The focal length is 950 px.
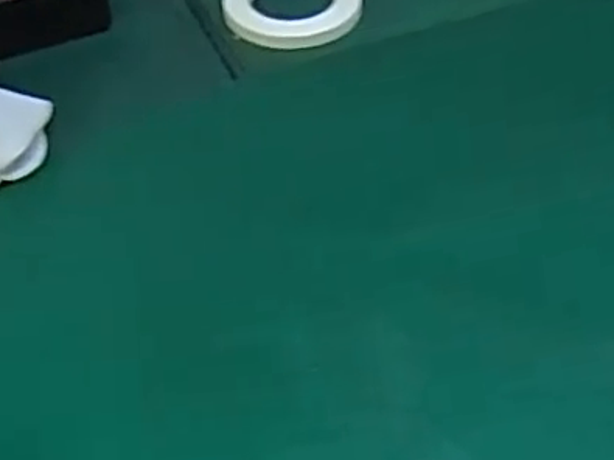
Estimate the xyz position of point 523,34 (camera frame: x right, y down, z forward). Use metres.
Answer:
(0.179, -0.162, 0.804)

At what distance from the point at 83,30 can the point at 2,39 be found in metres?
0.07

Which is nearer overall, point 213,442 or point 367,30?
point 213,442

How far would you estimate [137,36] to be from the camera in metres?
0.83

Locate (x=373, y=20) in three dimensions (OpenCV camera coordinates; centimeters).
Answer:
(5.8, -18.2, 83.4)

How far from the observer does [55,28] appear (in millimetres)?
813

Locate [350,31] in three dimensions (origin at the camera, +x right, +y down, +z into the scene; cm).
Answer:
(3.7, -17.0, 82.1)

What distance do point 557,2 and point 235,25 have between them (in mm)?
277

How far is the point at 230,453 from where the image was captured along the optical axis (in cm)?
53.0

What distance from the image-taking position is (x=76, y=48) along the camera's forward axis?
0.81m

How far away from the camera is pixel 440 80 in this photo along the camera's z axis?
769 millimetres

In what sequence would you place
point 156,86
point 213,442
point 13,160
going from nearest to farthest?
point 213,442 < point 13,160 < point 156,86

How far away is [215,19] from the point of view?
32.92 inches

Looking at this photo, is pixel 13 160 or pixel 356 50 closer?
pixel 13 160

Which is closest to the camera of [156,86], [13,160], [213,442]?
[213,442]

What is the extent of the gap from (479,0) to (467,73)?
0.11 meters

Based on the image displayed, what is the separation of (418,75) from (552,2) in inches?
6.05

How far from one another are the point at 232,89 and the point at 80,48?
0.504ft

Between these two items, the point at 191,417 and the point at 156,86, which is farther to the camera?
the point at 156,86

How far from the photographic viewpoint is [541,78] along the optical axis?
76.4 centimetres

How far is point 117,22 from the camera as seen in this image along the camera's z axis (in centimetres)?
84.6

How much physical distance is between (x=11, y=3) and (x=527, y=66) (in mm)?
427

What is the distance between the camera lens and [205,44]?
0.81 meters
